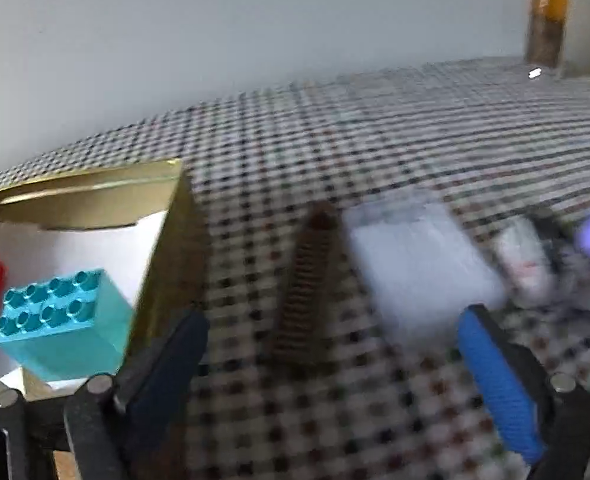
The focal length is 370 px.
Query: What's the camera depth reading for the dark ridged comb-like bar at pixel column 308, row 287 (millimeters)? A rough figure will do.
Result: Roughly 164 millimeters
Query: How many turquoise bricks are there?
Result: Just one.
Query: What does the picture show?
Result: A gripper's view of a checked cloth with several blurry objects on it, beside an open box holding a studded toy brick.
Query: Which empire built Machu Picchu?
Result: The Inca Empire built Machu Picchu.
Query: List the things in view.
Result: A toy brick, an open box, a dark ridged bar, a pale rectangular object, some blurry items at the right, a checked cloth and gripper fingers.
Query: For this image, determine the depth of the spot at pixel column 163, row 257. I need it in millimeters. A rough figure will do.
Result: Roughly 143 millimeters
